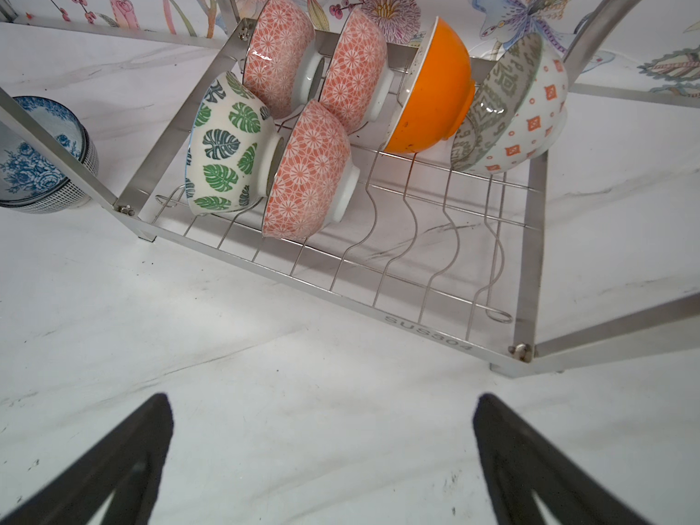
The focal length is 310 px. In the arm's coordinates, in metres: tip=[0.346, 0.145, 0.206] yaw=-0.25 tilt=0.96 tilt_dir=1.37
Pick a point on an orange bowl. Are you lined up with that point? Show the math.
Orange bowl: at (434, 92)
Going straight down, the gripper lands at: (337, 415)
Error right in the image ≈ 0.084 m
Error up in the image ≈ 0.217 m
Image right, in the arm's axes = (cos(yaw), sin(yaw)) = (cos(-0.25), sin(-0.25)) = (0.969, -0.247)
Image up, in the arm's axes = (-sin(yaw), cos(yaw)) = (0.247, 0.969)
Move = error right × image right + error up × image up = 0.084 × (0.969, -0.247) + 0.217 × (0.247, 0.969) = (0.135, 0.190) m
Goal = tip + move = (0.346, 0.145) + (0.135, 0.190) = (0.481, 0.335) m
Length of the move = √(0.135² + 0.190²) = 0.233 m
Lined up (within 0.02 m)? 0.233 ≥ 0.02, so no
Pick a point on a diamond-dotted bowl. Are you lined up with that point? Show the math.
Diamond-dotted bowl: at (520, 115)
Going straight down, the gripper lands at: (337, 415)
Error right in the image ≈ 0.142 m
Error up in the image ≈ 0.186 m
Image right, in the arm's axes = (cos(yaw), sin(yaw)) = (cos(-0.25), sin(-0.25)) = (0.969, -0.247)
Image up, in the arm's axes = (-sin(yaw), cos(yaw)) = (0.247, 0.969)
Move = error right × image right + error up × image up = 0.142 × (0.969, -0.247) + 0.186 × (0.247, 0.969) = (0.184, 0.145) m
Goal = tip + move = (0.346, 0.145) + (0.184, 0.145) = (0.530, 0.290) m
Length of the move = √(0.184² + 0.145²) = 0.234 m
Lined up (within 0.02 m)? 0.234 ≥ 0.02, so no
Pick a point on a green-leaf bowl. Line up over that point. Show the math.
Green-leaf bowl: at (224, 148)
Going straight down, the gripper lands at: (337, 415)
Error right in the image ≈ -0.080 m
Error up in the image ≈ 0.163 m
Image right, in the arm's axes = (cos(yaw), sin(yaw)) = (cos(-0.25), sin(-0.25)) = (0.969, -0.247)
Image up, in the arm's axes = (-sin(yaw), cos(yaw)) = (0.247, 0.969)
Move = error right × image right + error up × image up = -0.080 × (0.969, -0.247) + 0.163 × (0.247, 0.969) = (-0.037, 0.178) m
Goal = tip + move = (0.346, 0.145) + (-0.037, 0.178) = (0.309, 0.323) m
Length of the move = √((-0.037)² + 0.178²) = 0.182 m
Already lined up (within 0.02 m)? 0.182 ≥ 0.02, so no
